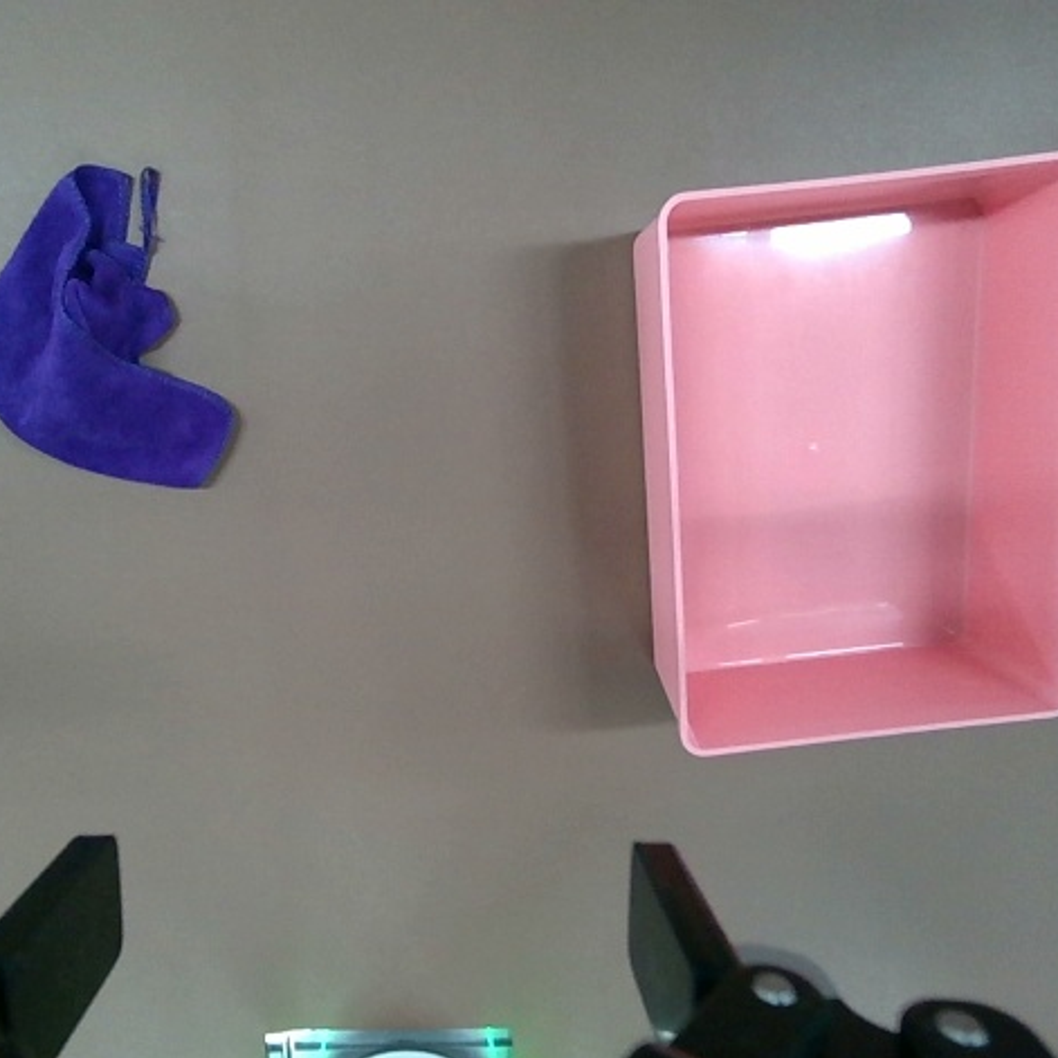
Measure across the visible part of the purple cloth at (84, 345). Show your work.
Physical size ≈ 17.1 cm
Edge pixels: (40, 210), (128, 479)
Size in pixels = √((128 − 40)² + (479 − 210)²) = 283 px
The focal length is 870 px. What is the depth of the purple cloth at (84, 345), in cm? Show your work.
Depth = focal length × physical size ÷ size in pixels = 870 × 17.1 ÷ 283 = 52.6 cm
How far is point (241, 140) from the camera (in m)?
0.53
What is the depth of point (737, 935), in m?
0.67
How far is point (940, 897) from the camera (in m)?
0.66
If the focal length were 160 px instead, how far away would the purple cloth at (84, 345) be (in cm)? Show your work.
Depth = focal length × physical size ÷ size in pixels = 160 × 17.1 ÷ 283 = 9.7 cm
